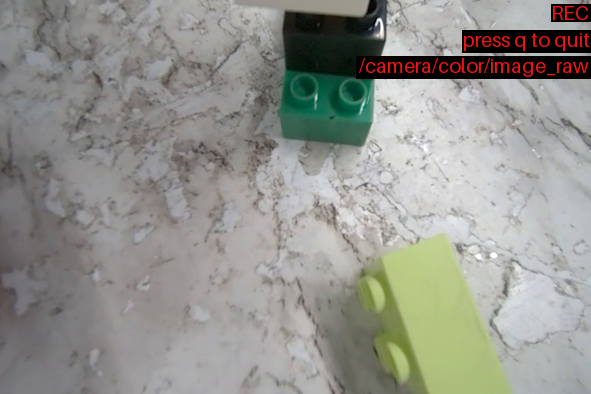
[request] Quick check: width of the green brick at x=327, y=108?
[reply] 1.2 in
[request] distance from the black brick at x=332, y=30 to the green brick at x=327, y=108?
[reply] 0.9 in
